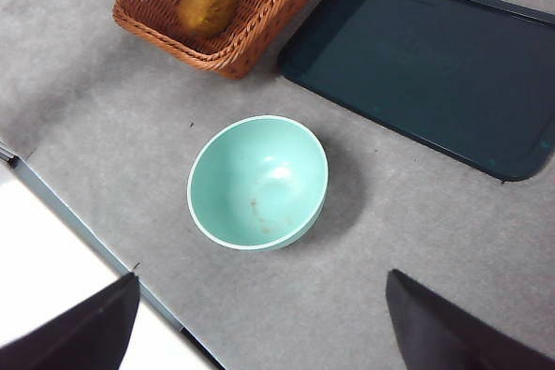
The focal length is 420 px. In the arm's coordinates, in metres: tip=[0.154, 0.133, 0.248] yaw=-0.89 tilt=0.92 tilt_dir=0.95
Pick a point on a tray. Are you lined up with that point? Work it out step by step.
Tray: pixel (429, 64)
Spot straight below the gripper: (362, 365)
Gap right in the image ≈ 0.090 m
Gap up in the image ≈ 0.257 m
Image right, in the arm's axes = (cos(yaw), sin(yaw)) = (cos(-0.89), sin(-0.89)) = (0.629, -0.777)
Image up, in the arm's axes = (-sin(yaw), cos(yaw)) = (0.777, 0.629)
Move = gap right × image right + gap up × image up = 0.090 × (0.629, -0.777) + 0.257 × (0.777, 0.629) = (0.256, 0.092) m
Target = tip + move = (0.154, 0.133) + (0.256, 0.092) = (0.410, 0.225) m
Length of the move = √(0.256² + 0.092²) = 0.272 m
Lined up (within 0.02 m)? 0.272 ≥ 0.02, so no
